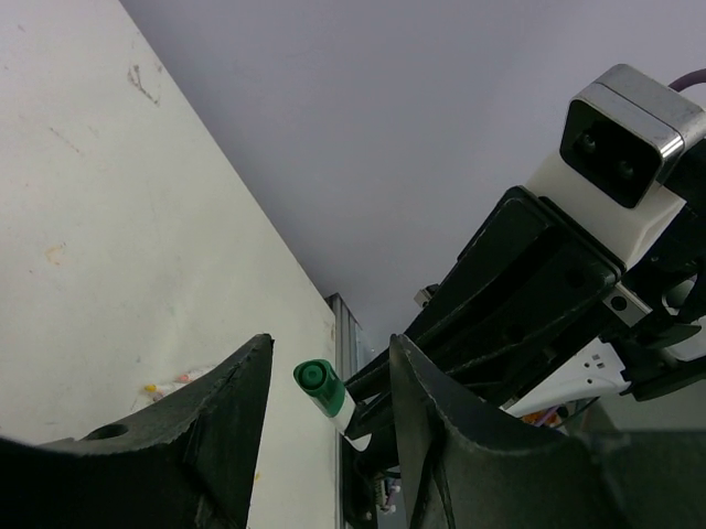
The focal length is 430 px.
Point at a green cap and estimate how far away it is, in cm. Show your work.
Location: (314, 375)
Edges: (310, 396), (334, 373)
Span in the image = √((334 − 310)² + (396 − 373)²) = 33 px
True span ≈ 1.1 cm
Depth = focal length × true span / span in the image = 430 × 1.1 / 33 = 14.3 cm
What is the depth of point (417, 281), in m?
0.773
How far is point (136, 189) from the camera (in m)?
0.375
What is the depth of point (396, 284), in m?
0.775
